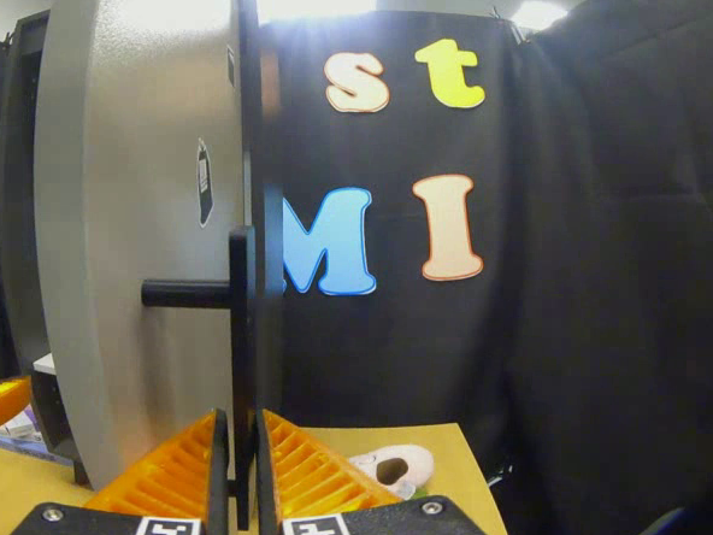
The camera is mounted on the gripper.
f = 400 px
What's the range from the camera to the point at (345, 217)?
About 96.3 cm.
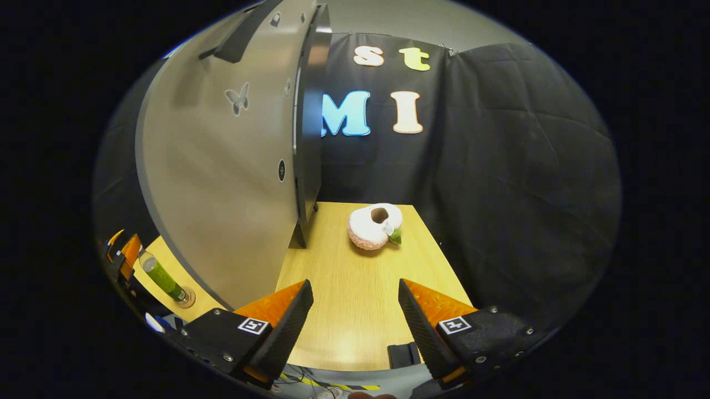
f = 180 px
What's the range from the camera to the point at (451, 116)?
About 75.1 cm.
